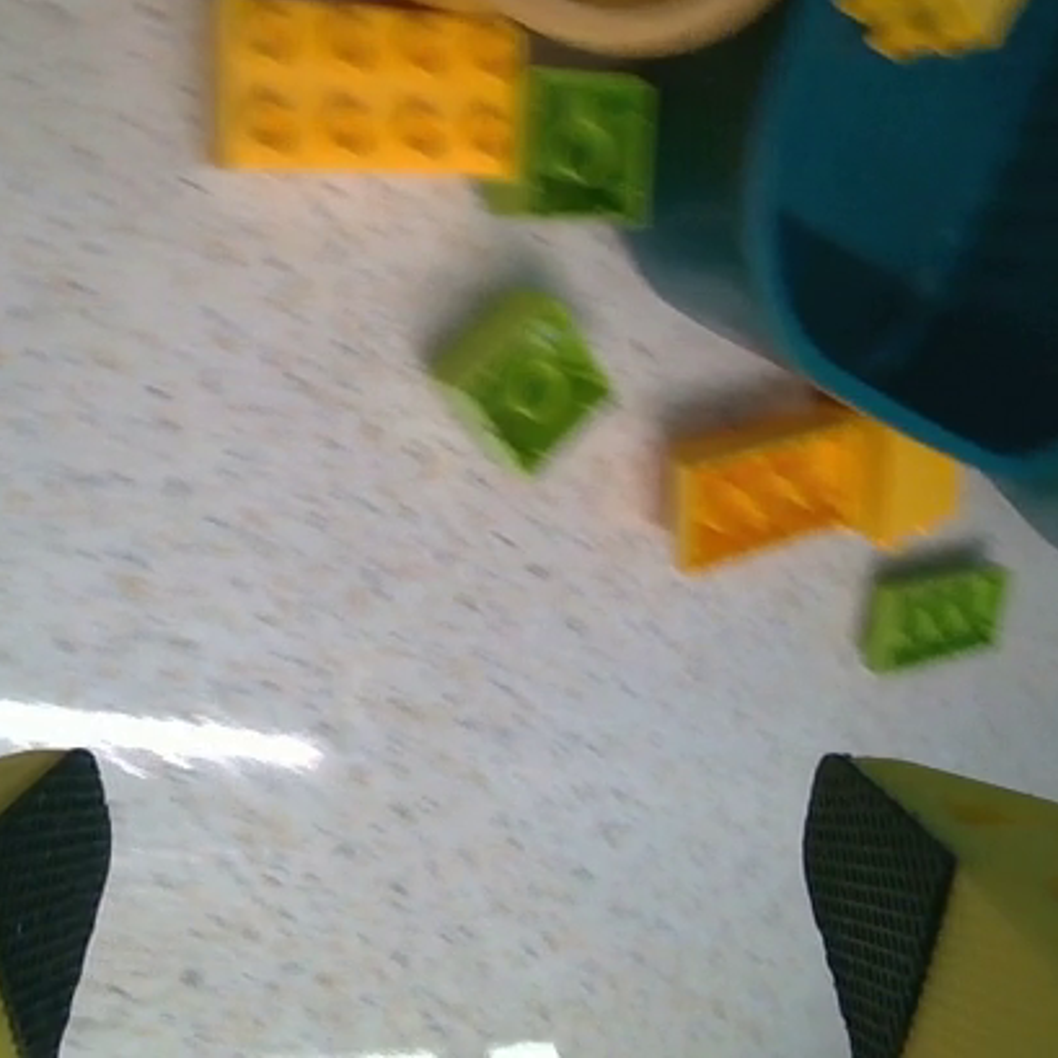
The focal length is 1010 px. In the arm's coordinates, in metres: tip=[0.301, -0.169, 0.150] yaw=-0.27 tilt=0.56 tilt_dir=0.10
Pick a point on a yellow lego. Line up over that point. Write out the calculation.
Yellow lego: at (329, 86)
Going straight down, the gripper lands at: (122, 436)
Gap right in the picture ≈ 0.041 m
Gap up in the picture ≈ 0.069 m
Picture right, in the arm's axes = (cos(yaw), sin(yaw)) = (cos(-0.27), sin(-0.27)) = (0.964, -0.267)
Picture up, in the arm's axes = (-sin(yaw), cos(yaw)) = (0.267, 0.964)
Move = gap right × picture right + gap up × picture up = 0.041 × (0.964, -0.267) + 0.069 × (0.267, 0.964) = (0.058, 0.056) m
Target = tip + move = (0.301, -0.169) + (0.058, 0.056) = (0.359, -0.113) m
Length of the move = √(0.058² + 0.056²) = 0.081 m
Lined up before moving (within 0.02 m)? 0.081 ≥ 0.02, so no
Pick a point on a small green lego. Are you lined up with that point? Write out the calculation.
Small green lego: at (521, 373)
Going straight down, the gripper lands at: (122, 436)
Gap right in the picture ≈ 0.085 m
Gap up in the picture ≈ 0.009 m
Picture right, in the arm's axes = (cos(yaw), sin(yaw)) = (cos(-0.27), sin(-0.27)) = (0.964, -0.267)
Picture up, in the arm's axes = (-sin(yaw), cos(yaw)) = (0.267, 0.964)
Move = gap right × picture right + gap up × picture up = 0.085 × (0.964, -0.267) + 0.009 × (0.267, 0.964) = (0.084, -0.014) m
Target = tip + move = (0.301, -0.169) + (0.084, -0.014) = (0.385, -0.183) m
Length of the move = √(0.084² + (-0.014)²) = 0.085 m
Lined up (within 0.02 m)? 0.085 ≥ 0.02, so no
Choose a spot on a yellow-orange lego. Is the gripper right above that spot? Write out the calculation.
Yellow-orange lego: at (756, 487)
Going straight down, the gripper lands at: (122, 436)
Gap right in the picture ≈ 0.165 m
Gap up in the picture ≈ -0.033 m
Picture right, in the arm's axes = (cos(yaw), sin(yaw)) = (cos(-0.27), sin(-0.27)) = (0.964, -0.267)
Picture up, in the arm's axes = (-sin(yaw), cos(yaw)) = (0.267, 0.964)
Move = gap right × picture right + gap up × picture up = 0.165 × (0.964, -0.267) + (-0.033) × (0.267, 0.964) = (0.150, -0.076) m
Target = tip + move = (0.301, -0.169) + (0.150, -0.076) = (0.451, -0.245) m
Length of the move = √(0.150² + (-0.076)²) = 0.168 m
Lined up (within 0.02 m)? 0.168 ≥ 0.02, so no
